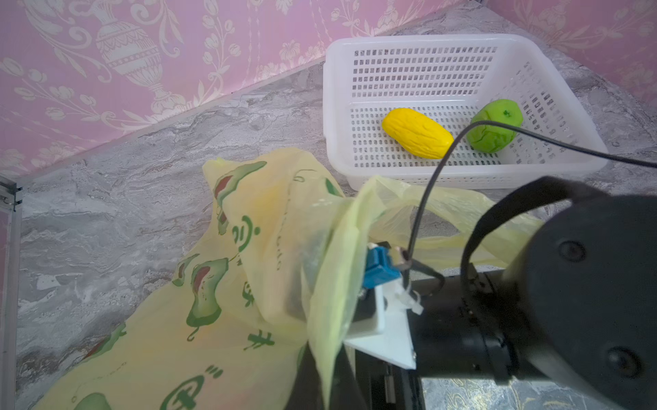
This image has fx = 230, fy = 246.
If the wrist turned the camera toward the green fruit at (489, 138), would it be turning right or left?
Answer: right
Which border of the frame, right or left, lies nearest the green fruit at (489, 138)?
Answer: right
